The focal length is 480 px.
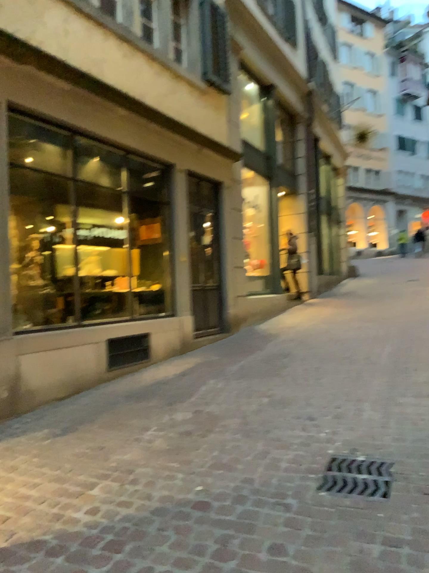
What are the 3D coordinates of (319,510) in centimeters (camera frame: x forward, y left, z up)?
(228, -51, -110)

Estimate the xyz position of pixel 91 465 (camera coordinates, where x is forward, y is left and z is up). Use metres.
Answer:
(2.89, 0.74, -1.13)

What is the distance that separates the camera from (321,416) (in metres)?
3.53

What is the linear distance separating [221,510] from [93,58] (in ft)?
14.2

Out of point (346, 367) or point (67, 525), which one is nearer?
point (67, 525)

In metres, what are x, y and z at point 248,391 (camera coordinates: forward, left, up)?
(4.23, -0.31, -0.99)

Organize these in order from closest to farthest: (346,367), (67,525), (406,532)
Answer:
(406,532), (67,525), (346,367)

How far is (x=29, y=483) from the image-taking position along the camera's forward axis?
8.89 ft

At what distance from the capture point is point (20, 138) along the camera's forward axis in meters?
4.28

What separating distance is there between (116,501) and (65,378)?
85.5 inches

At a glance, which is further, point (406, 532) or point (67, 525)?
point (67, 525)

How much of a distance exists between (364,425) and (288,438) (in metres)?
0.57

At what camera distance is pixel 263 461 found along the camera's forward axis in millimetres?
2852

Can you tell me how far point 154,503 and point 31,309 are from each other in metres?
2.62

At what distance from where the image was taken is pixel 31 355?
4172 mm

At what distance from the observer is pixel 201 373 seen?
4887mm

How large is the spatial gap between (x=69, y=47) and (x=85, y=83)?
354mm

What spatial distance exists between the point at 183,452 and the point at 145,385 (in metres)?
1.63

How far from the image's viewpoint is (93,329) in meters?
4.82

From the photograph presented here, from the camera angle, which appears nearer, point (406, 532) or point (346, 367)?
point (406, 532)

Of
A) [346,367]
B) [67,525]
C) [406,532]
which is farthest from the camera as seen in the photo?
[346,367]

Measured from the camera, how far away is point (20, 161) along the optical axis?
13.7ft

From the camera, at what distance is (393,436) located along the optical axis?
308cm
